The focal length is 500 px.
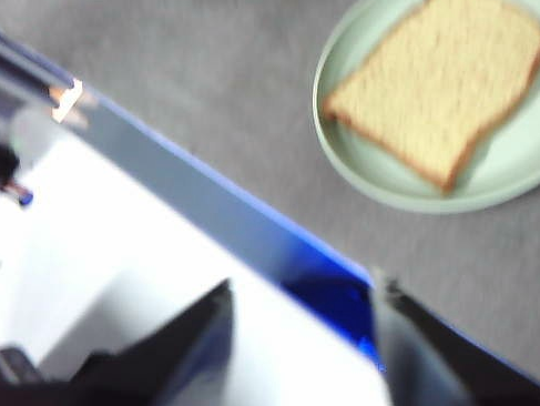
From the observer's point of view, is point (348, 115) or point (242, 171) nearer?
point (348, 115)

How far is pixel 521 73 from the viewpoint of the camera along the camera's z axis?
0.320 m

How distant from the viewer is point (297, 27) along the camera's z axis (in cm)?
43.8

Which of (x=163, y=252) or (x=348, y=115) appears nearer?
(x=348, y=115)

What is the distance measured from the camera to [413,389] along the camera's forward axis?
0.100 meters

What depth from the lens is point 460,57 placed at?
13.37 inches

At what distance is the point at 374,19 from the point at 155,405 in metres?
0.376

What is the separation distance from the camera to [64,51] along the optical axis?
1.875ft

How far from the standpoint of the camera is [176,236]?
446 millimetres

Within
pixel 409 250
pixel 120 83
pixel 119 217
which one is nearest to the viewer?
pixel 409 250

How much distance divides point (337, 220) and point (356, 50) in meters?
0.138

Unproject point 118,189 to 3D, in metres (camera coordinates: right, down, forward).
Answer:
(-0.143, -0.013, 0.488)

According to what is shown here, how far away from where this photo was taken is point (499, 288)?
310mm

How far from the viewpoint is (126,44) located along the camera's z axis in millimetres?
529

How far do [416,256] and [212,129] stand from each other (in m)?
0.214

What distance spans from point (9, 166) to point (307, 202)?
348 millimetres

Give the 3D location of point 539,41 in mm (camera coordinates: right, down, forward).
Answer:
(180, -108, 321)

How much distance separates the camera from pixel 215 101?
45.6cm

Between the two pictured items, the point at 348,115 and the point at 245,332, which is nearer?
the point at 348,115

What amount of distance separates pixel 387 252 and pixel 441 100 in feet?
0.368

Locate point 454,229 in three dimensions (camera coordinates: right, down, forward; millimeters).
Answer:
(125, 18, 332)

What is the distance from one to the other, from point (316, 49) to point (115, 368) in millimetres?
377

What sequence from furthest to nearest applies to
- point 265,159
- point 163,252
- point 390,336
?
point 163,252 > point 265,159 > point 390,336
